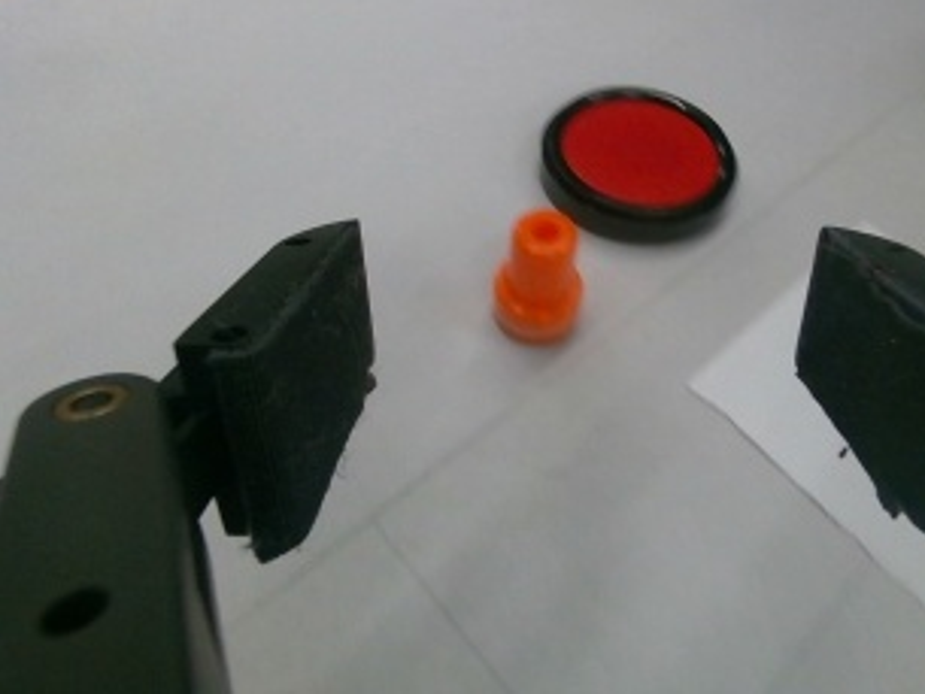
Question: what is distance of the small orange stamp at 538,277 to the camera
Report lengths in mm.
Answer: 181

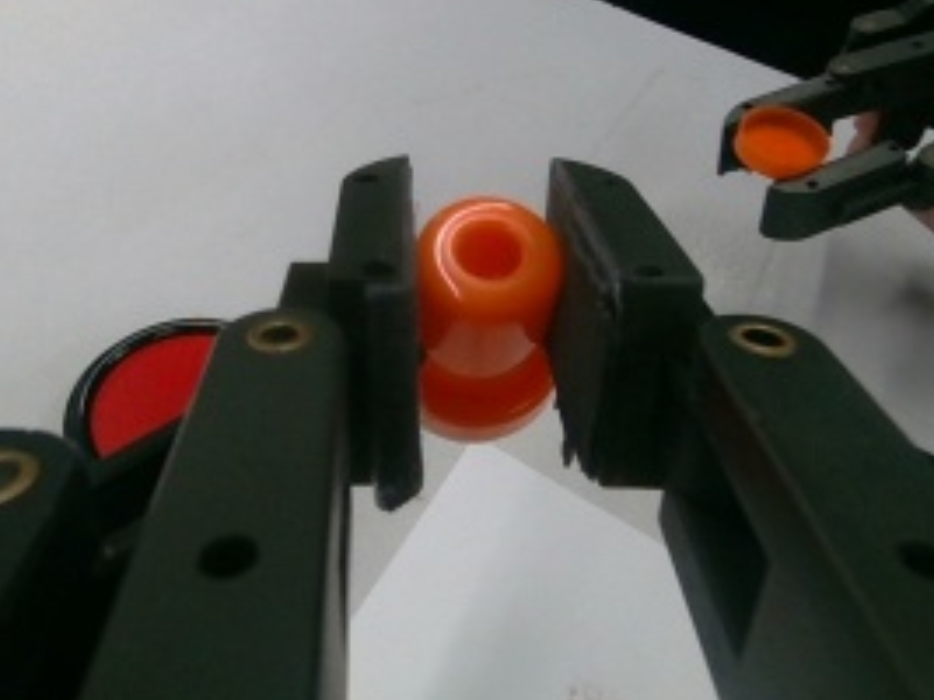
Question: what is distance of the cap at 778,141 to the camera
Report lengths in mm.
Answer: 232

